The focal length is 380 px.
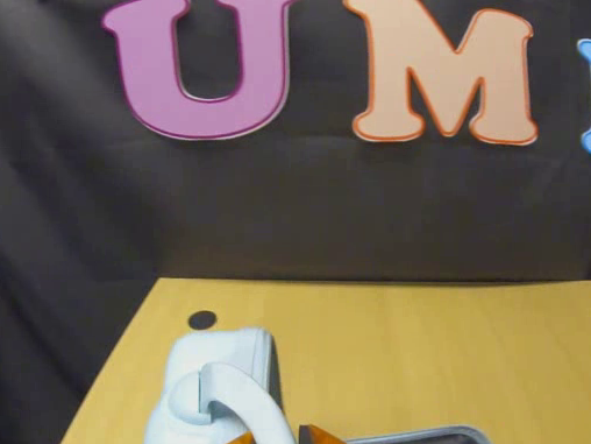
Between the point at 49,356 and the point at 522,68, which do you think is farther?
the point at 49,356

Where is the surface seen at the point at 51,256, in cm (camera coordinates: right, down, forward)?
(-53.1, 6.5, 68.6)

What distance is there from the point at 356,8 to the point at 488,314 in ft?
2.025

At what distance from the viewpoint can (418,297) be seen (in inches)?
25.76

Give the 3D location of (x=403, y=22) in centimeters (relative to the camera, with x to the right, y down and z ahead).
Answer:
(15.5, -34.1, 46.2)

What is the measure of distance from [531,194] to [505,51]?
28.9 centimetres

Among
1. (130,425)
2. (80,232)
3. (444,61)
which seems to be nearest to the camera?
(130,425)

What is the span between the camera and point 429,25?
18.08 inches

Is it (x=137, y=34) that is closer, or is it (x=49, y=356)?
(x=137, y=34)

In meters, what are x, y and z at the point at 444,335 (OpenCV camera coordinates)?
(0.252, 0.205, 0.557)

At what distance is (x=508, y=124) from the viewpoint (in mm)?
523

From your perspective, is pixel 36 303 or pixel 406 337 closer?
pixel 406 337

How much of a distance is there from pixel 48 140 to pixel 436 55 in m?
0.667

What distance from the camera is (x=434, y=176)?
22.87 inches

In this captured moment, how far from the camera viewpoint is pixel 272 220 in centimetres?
63.9

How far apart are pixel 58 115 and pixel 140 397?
0.550 meters

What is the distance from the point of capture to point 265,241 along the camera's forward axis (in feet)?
2.167

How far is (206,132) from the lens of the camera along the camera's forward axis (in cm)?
55.9

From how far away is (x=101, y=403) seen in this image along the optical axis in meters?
0.424

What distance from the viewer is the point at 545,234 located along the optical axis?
0.616 meters

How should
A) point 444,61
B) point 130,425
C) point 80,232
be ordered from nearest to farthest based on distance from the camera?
1. point 130,425
2. point 444,61
3. point 80,232

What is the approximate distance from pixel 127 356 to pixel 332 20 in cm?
66.4

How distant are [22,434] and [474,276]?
45.16 inches
